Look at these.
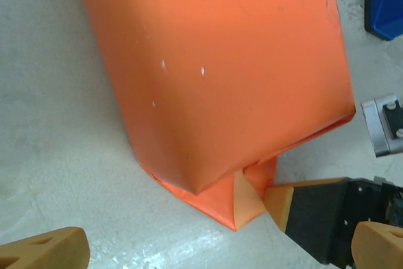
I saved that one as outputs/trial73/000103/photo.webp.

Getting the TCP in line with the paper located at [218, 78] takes 0.0 cm right and 4.2 cm up.
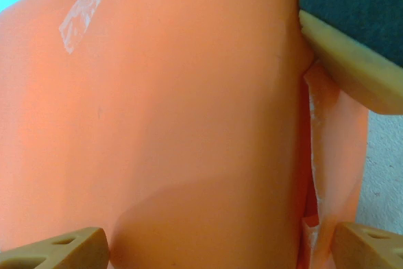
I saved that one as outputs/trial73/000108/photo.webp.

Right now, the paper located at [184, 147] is 3.4 cm from the gripper tips.
